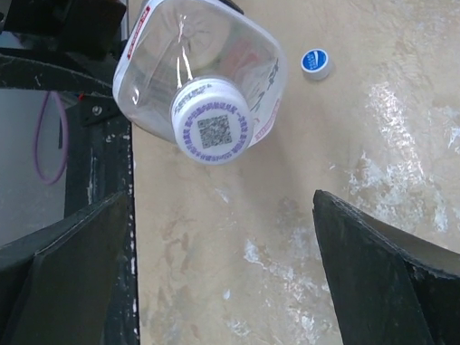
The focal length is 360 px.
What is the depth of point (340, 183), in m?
0.336
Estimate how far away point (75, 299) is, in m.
0.097
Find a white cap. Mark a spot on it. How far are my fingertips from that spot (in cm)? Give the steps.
Where the fingertips would meet: pixel (218, 199), depth ≈ 14.9 cm
White cap: pixel (213, 129), depth ≈ 12.6 cm
Ahead = object depth - fingertip depth = 12.6 - 14.9 = -2.3 cm
Right of the fingertips ≈ -0.2 cm
Down from the fingertips ≈ -2.8 cm
Distance = sqrt(ahead^2 + right^2 + down^2) = sqrt((-2.3)^2 + (-0.2)^2 + (-2.8)^2) = 3.6 cm
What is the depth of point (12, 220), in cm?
51.7
